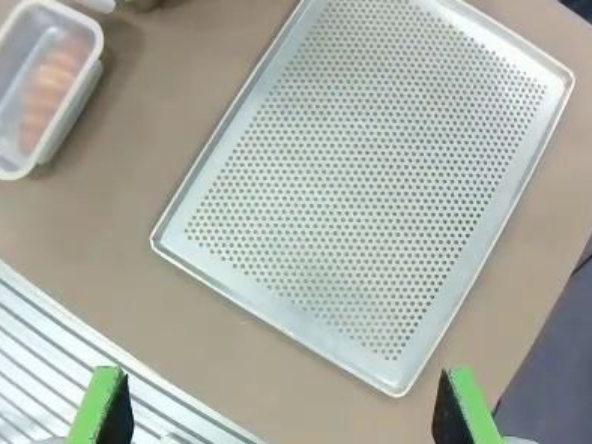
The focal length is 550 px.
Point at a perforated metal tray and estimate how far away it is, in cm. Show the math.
Position in the image: (343, 207)
Opposite edges: (243, 87), (495, 242)
Apparent size = √((495 − 243)² + (242 − 87)²) = 296 px
Actual size ≈ 31.0 cm
Distance = focal length × actual size ÷ apparent size = 550 × 31.0 ÷ 296 = 57.6 cm
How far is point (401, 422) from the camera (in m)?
0.533
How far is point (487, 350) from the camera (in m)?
0.533
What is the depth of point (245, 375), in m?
0.546
